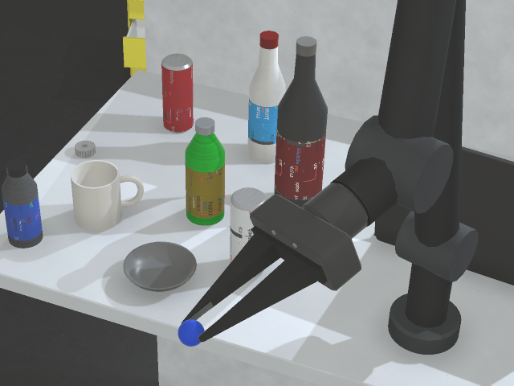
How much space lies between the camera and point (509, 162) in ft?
5.030

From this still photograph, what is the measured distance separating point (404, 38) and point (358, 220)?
0.189 metres

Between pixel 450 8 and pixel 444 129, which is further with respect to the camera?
pixel 444 129

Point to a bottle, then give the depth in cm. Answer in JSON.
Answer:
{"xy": [265, 101], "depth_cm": 183.3}

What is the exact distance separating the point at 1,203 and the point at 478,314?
2.008m

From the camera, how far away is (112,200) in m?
1.733

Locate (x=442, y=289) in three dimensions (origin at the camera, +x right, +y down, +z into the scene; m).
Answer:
(0.249, 0.129, 1.509)

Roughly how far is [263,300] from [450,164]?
0.251 meters

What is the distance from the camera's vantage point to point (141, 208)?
5.912ft

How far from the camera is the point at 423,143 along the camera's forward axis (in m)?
1.112

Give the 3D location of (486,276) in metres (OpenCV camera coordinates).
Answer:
(0.344, 0.125, 1.687)

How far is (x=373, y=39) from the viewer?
1.985 m

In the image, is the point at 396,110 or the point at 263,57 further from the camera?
the point at 263,57

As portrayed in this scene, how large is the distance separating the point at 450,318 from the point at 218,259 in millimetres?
365

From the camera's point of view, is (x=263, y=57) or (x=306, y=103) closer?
(x=306, y=103)

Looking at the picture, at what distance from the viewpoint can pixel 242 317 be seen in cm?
105.3

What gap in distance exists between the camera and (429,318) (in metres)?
1.538

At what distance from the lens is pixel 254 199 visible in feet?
5.270
